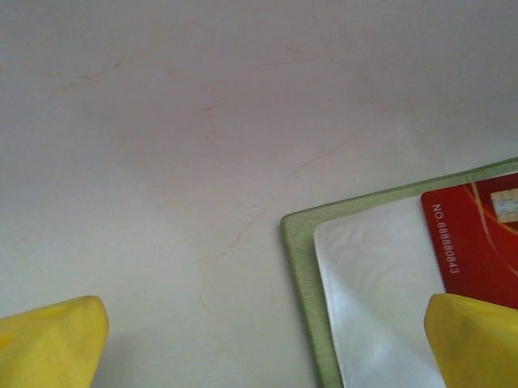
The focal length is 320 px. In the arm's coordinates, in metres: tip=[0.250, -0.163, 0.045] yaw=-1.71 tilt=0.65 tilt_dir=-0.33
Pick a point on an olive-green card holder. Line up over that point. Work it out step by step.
Olive-green card holder: at (300, 267)
Where the gripper would land: (253, 297)
Error right in the picture ≈ 0.020 m
Error up in the picture ≈ 0.012 m
Picture right, in the arm's axes = (cos(yaw), sin(yaw)) = (cos(-1.71), sin(-1.71)) = (-0.139, -0.990)
Picture up, in the arm's axes = (-sin(yaw), cos(yaw)) = (0.990, -0.139)
Move = error right · picture right + error up · picture up = 0.020 · (-0.139, -0.990) + 0.012 · (0.990, -0.139) = (0.009, -0.021) m
Goal = tip + move = (0.250, -0.163) + (0.009, -0.021) = (0.259, -0.184) m
Distance to move = √(0.009² + (-0.021)²) = 0.023 m
Lined up before moving (within 0.02 m)? 0.023 ≥ 0.02, so no
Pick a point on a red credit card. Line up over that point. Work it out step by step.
Red credit card: at (474, 242)
Where the gripper would land: (253, 297)
Error right in the picture ≈ 0.086 m
Error up in the picture ≈ 0.019 m
Picture right, in the arm's axes = (cos(yaw), sin(yaw)) = (cos(-1.71), sin(-1.71)) = (-0.139, -0.990)
Picture up, in the arm's axes = (-sin(yaw), cos(yaw)) = (0.990, -0.139)
Move = error right · picture right + error up · picture up = 0.086 · (-0.139, -0.990) + 0.019 · (0.990, -0.139) = (0.007, -0.088) m
Goal = tip + move = (0.250, -0.163) + (0.007, -0.088) = (0.257, -0.251) m
Distance to move = √(0.007² + (-0.088)²) = 0.088 m
Lined up before moving (within 0.02 m)? 0.088 ≥ 0.02, so no
